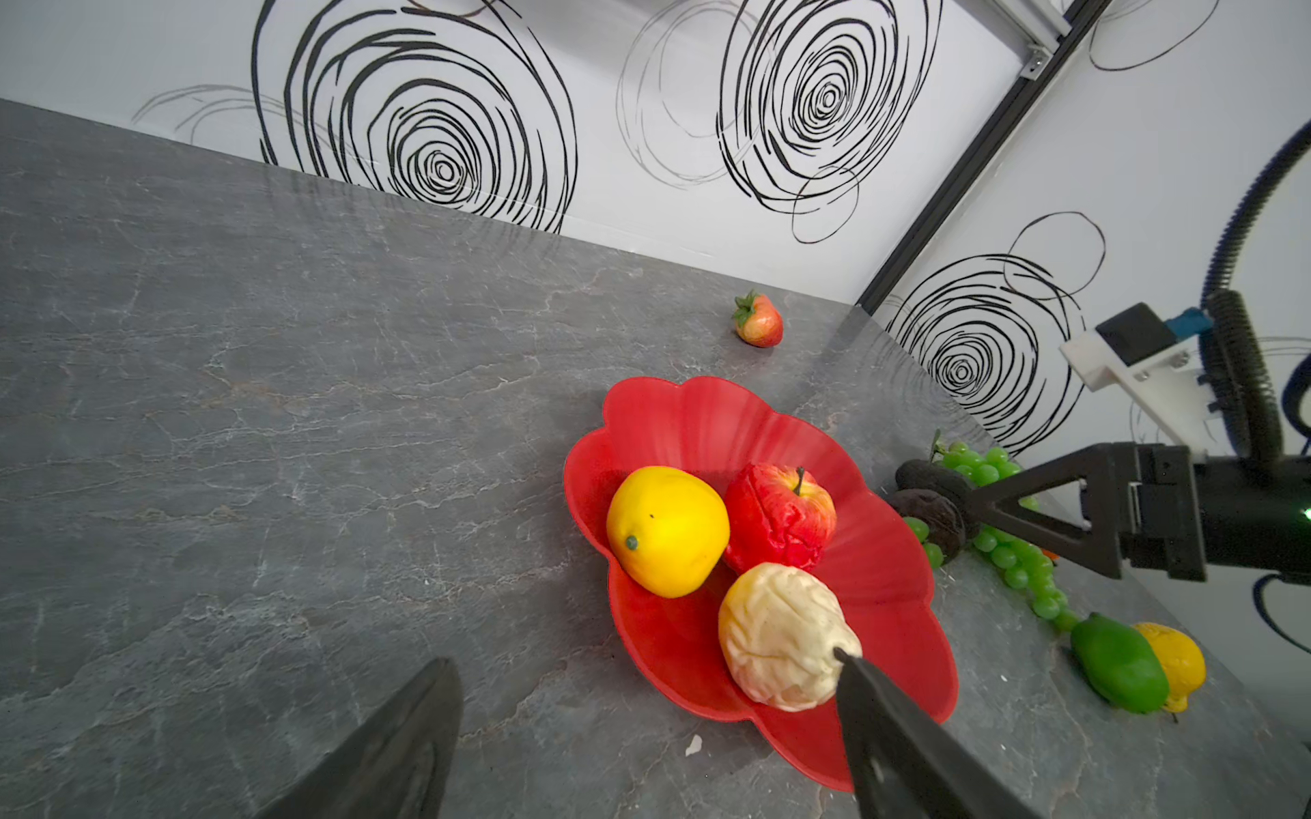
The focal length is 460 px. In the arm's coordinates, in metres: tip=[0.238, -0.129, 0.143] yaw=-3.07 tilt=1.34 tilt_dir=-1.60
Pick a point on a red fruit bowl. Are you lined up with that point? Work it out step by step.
Red fruit bowl: at (681, 424)
Where the gripper would land if it went straight down: below the image
Gap right in the image ≈ 0.077 m
Gap up in the image ≈ 0.227 m
Image right, in the arm's axes = (cos(yaw), sin(yaw)) = (cos(-3.07), sin(-3.07)) = (-0.997, -0.072)
Image up, in the arm's axes = (-sin(yaw), cos(yaw)) = (0.072, -0.997)
Move = gap right × image right + gap up × image up = 0.077 × (-0.997, -0.072) + 0.227 × (0.072, -0.997) = (-0.060, -0.232) m
Target = tip + move = (0.238, -0.129) + (-0.060, -0.232) = (0.178, -0.361) m
Length of the move = √((-0.060)² + (-0.232)²) = 0.240 m
Lined up (within 0.02 m)? 0.240 ≥ 0.02, so no
